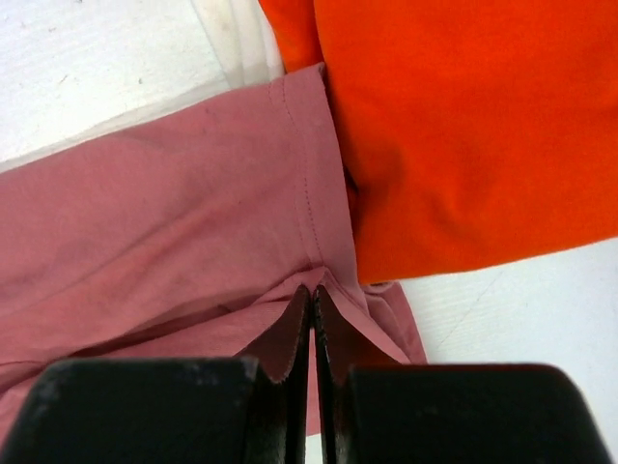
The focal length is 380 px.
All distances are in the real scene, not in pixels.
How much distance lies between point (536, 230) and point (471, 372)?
12.3cm

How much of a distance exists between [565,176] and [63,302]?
9.31 inches

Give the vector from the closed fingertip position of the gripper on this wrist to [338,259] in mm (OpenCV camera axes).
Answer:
(10, -9, 9)

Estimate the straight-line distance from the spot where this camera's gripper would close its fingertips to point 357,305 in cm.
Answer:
3.6

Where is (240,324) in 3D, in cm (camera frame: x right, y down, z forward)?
(-3.8, 4.3, 19.0)

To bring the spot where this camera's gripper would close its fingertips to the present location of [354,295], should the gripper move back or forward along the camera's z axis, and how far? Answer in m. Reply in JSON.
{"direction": "forward", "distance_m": 0.019}

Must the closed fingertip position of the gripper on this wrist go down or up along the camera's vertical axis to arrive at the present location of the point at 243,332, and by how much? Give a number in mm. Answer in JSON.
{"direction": "down", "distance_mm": 29}

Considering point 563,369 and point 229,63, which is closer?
point 229,63

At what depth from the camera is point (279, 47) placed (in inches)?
5.37

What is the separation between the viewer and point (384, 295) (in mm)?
204

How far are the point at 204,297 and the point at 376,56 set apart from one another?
0.438 ft

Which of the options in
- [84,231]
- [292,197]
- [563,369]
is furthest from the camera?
[563,369]

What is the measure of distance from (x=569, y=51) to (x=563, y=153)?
0.103ft

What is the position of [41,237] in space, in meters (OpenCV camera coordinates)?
(-0.134, 0.000, 0.183)

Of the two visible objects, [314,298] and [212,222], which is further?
[212,222]

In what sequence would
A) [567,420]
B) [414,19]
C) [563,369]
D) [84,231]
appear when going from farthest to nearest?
[563,369] > [84,231] > [414,19] > [567,420]

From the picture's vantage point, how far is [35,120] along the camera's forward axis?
177 millimetres

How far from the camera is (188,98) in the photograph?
173 millimetres

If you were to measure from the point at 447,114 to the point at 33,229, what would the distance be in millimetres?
193

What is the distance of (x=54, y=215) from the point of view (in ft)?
0.586

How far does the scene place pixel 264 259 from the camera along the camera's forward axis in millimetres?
177

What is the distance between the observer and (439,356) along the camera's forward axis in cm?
23.5

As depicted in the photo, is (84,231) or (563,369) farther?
(563,369)

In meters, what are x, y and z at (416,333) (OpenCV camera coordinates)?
(0.057, 0.055, 0.217)

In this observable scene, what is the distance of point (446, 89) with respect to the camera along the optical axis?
12.2cm

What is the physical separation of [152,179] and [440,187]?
118 mm

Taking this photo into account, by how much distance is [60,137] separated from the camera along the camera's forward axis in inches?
7.10
